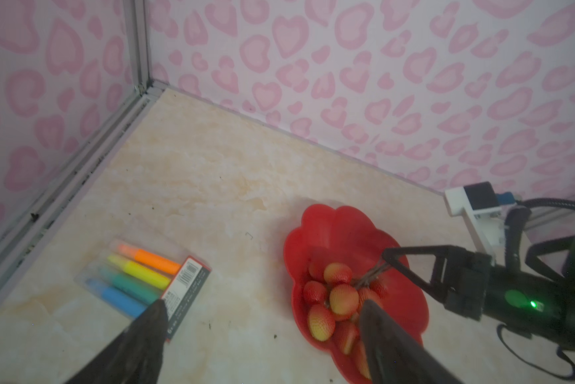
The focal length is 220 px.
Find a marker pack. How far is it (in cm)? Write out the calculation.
Pixel: (144, 279)
Endpoints: (104, 248), (191, 306)
Span in the image = sqrt((191 - 104)**2 + (306 - 248)**2) = 105 px
Real span ~ 13.7 cm
Distance from the camera = focal length * real span / span in the image = 220 * 13.7 / 105 = 28.7 cm
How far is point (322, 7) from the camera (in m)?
0.410
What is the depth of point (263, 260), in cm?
36.9
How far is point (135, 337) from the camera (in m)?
0.073
